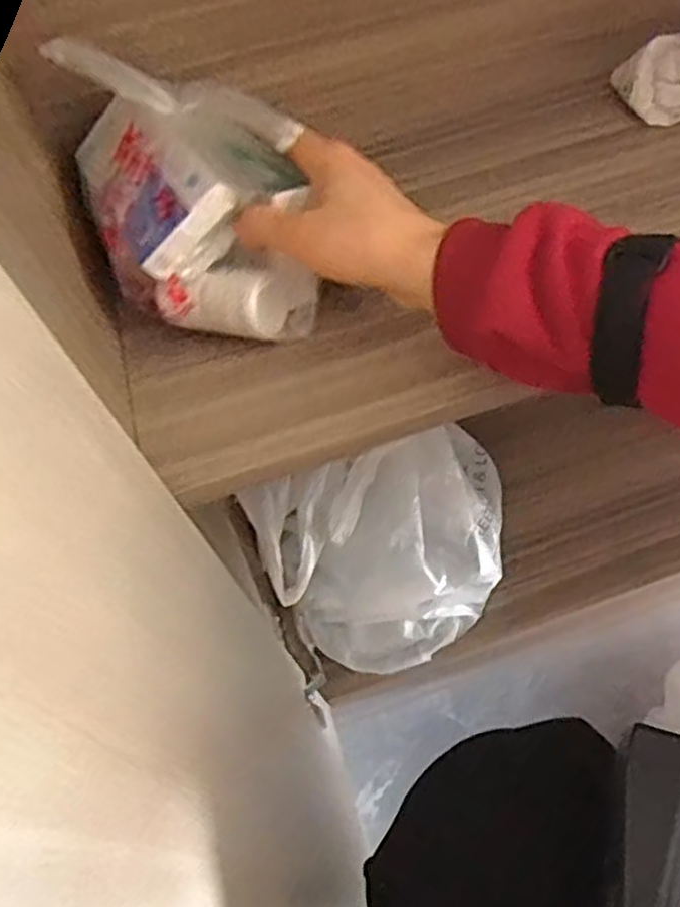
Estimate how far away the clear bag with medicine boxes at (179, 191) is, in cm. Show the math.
Opposite edges: (43, 45), (308, 335)
Real size ~ 22.6 cm
Size in the image = sqrt((308 - 43)**2 + (335 - 45)**2) = 393 px
Focal length ~ 750 px
Distance = focal length * real size / size in the image = 750 * 22.6 / 393 = 43.1 cm
